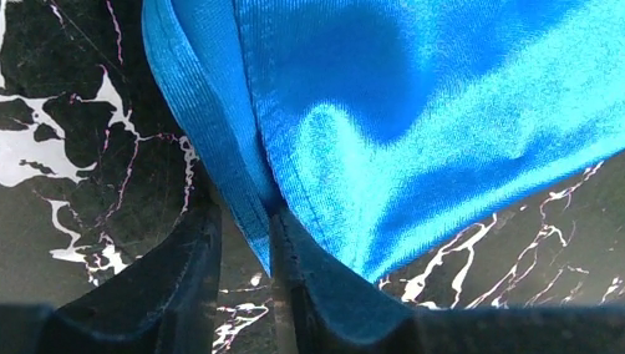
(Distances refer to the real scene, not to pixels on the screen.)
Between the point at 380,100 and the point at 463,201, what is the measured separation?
2.51 inches

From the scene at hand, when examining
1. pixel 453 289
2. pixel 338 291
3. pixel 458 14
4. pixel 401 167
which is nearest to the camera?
pixel 338 291

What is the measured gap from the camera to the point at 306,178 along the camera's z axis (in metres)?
0.143

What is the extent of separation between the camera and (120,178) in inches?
4.91

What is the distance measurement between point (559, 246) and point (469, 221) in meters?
0.123

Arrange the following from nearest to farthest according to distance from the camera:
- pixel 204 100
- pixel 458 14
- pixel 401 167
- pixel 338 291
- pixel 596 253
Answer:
pixel 338 291 < pixel 204 100 < pixel 458 14 < pixel 401 167 < pixel 596 253

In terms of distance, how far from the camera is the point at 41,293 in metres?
0.141

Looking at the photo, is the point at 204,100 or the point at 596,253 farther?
the point at 596,253

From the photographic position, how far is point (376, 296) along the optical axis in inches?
3.39

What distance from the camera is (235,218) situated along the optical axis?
0.463ft

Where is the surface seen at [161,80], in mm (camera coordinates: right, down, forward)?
(-29, -19, 101)

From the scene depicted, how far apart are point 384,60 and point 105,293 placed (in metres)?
0.083

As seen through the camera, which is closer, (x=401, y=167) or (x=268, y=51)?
(x=268, y=51)

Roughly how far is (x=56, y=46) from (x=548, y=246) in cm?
25.9

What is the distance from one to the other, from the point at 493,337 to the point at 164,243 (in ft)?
0.273

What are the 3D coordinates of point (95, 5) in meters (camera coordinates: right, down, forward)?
(-0.040, -0.031, 0.093)

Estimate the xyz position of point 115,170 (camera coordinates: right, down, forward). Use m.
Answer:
(-0.046, -0.002, 0.122)

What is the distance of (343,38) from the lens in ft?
0.395

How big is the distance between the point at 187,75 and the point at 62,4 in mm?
26

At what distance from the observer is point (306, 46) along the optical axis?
0.385 ft

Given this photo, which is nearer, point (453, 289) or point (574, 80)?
point (574, 80)

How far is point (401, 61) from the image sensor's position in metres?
0.133

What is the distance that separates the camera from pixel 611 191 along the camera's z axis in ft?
0.892
